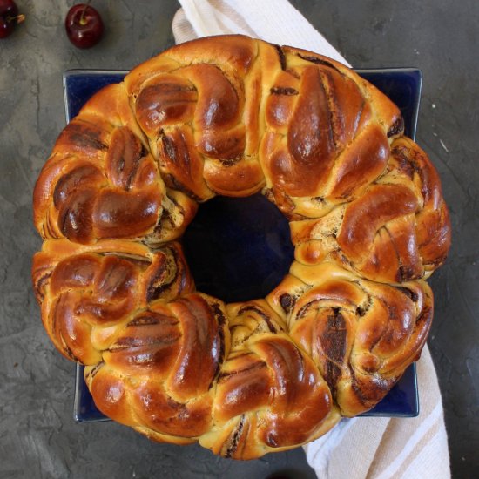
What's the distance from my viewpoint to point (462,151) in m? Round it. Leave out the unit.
0.72
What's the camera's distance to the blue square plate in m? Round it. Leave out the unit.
0.64
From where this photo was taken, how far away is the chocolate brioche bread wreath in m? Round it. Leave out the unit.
0.55
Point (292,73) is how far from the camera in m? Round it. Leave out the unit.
0.54
